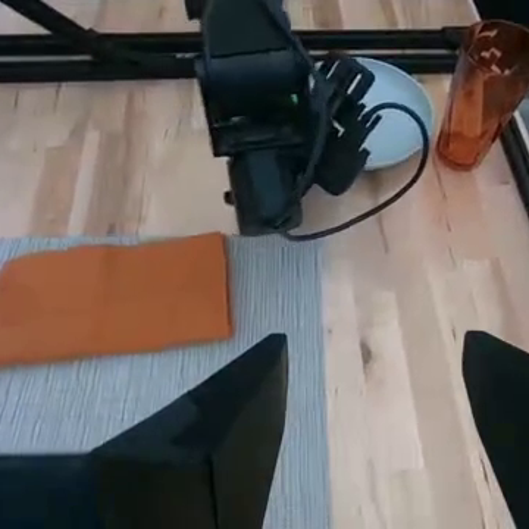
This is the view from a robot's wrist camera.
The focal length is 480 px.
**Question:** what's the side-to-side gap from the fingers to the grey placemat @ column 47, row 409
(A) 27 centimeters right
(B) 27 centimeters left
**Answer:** B

